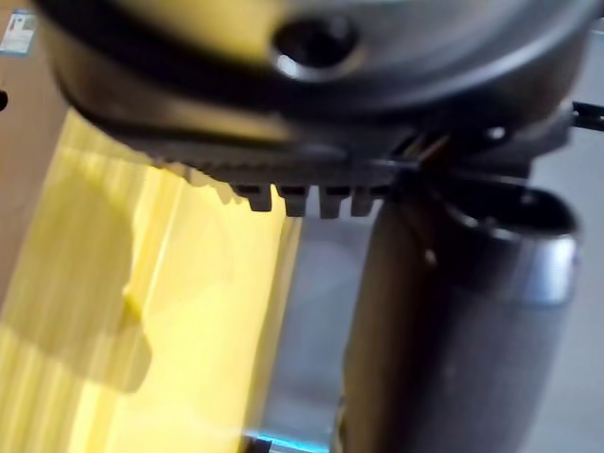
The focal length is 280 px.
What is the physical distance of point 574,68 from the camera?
1.65 inches

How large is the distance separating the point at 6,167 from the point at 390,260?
163 mm

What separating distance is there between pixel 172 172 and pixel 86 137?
3.2cm

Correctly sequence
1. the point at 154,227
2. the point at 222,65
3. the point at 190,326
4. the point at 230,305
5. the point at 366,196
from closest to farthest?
the point at 222,65 → the point at 366,196 → the point at 154,227 → the point at 190,326 → the point at 230,305

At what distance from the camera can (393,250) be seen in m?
0.06

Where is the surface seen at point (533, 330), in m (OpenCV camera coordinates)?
(0.036, 0.016, 0.042)

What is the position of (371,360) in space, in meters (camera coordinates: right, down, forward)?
(0.016, 0.030, 0.062)

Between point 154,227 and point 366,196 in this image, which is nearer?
point 366,196

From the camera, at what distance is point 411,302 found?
50 millimetres

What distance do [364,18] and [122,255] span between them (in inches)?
4.45

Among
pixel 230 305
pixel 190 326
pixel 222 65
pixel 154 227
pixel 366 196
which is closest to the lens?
pixel 222 65

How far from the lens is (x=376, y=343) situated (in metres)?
0.06

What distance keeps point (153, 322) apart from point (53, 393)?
0.132ft

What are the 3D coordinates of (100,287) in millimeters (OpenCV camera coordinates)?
(-76, 23, 111)

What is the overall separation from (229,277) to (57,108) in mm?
134

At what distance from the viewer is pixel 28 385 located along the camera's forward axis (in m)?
0.11

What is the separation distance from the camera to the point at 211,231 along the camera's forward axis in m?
0.17

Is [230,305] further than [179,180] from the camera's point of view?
Yes

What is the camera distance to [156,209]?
123 mm

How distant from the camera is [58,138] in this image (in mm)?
117

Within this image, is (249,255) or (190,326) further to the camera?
(249,255)

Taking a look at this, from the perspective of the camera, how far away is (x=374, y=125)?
46mm

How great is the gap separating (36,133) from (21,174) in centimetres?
1.9
